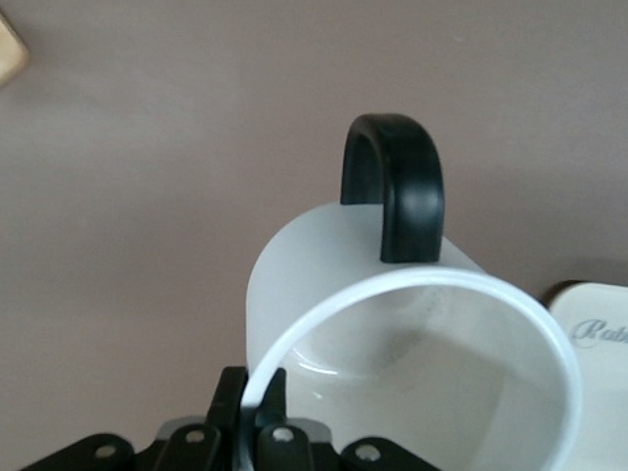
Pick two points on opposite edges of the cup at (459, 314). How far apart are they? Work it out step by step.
Real size ≈ 10.5 cm
Endpoints: (263, 250), (573, 352)
Apparent size = √((573 - 263)² + (352 - 250)²) = 326 px
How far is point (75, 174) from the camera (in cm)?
47.0
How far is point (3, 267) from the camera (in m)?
0.488
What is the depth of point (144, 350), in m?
0.490
